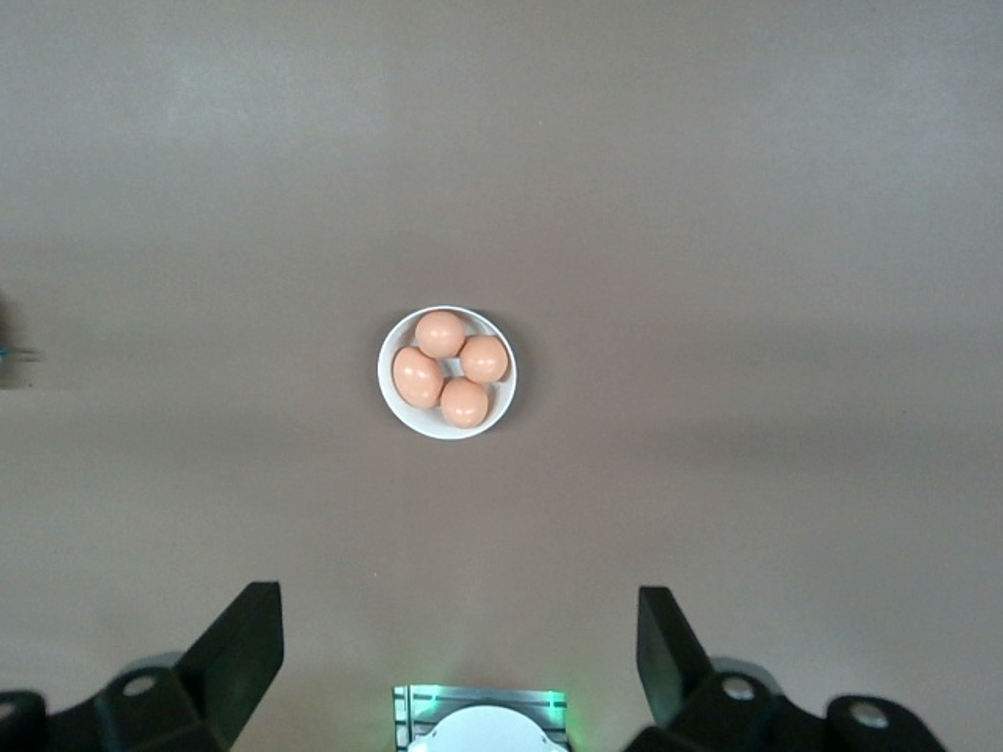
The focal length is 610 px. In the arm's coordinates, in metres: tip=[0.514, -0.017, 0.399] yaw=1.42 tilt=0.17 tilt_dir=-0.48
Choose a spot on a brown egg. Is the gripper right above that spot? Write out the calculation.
Brown egg: pixel (464, 398)
Spot straight below the gripper: (513, 321)
Offset right in the image ≈ -0.041 m
Offset up in the image ≈ -0.059 m
Image right, in the arm's axes = (cos(yaw), sin(yaw)) = (cos(1.42), sin(1.42)) = (0.150, 0.989)
Image up, in the arm's axes = (-sin(yaw), cos(yaw)) = (-0.989, 0.150)
Move = offset right · image right + offset up · image up = -0.041 · (0.150, 0.989) + (-0.059) · (-0.989, 0.150) = (0.052, -0.049) m
Target = tip + move = (0.514, -0.017) + (0.052, -0.049) = (0.566, -0.066) m
Length of the move = √(0.052² + (-0.049)²) = 0.071 m
Lined up (within 0.02 m)? 0.071 ≥ 0.02, so no
